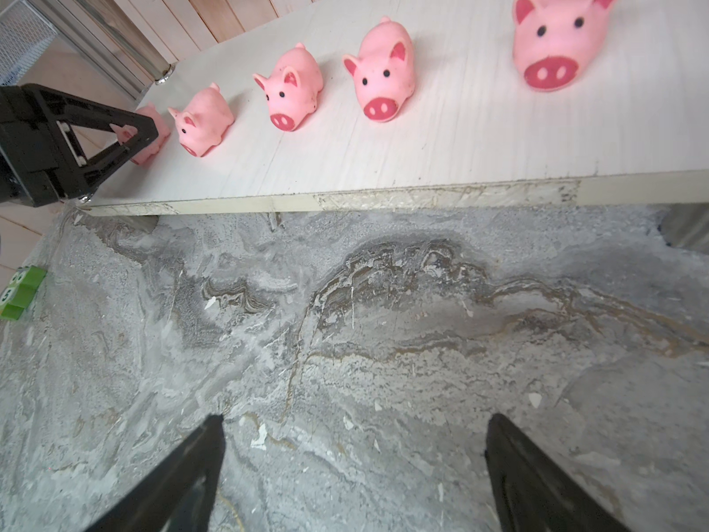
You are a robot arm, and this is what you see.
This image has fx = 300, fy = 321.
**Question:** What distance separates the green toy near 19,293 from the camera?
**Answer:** 42.2 cm

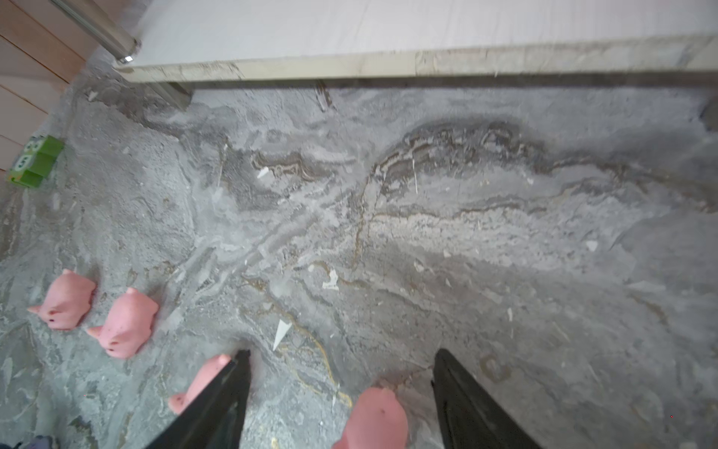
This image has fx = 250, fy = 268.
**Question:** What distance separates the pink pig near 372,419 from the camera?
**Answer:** 12.8 cm

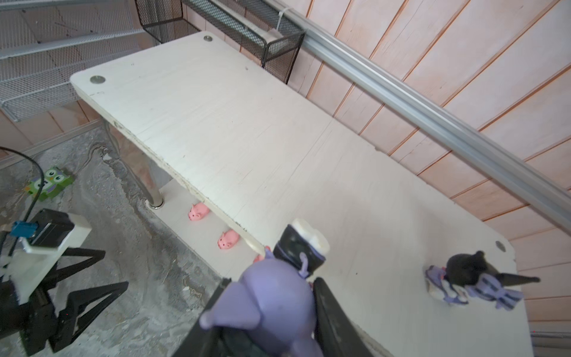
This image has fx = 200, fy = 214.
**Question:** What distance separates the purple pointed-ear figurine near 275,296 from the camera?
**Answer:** 7.1 cm

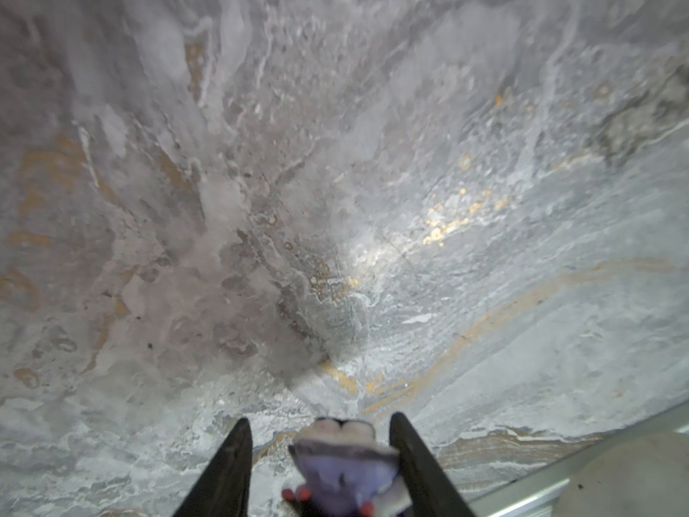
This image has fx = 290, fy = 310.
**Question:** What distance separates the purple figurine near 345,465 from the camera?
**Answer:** 8.2 cm

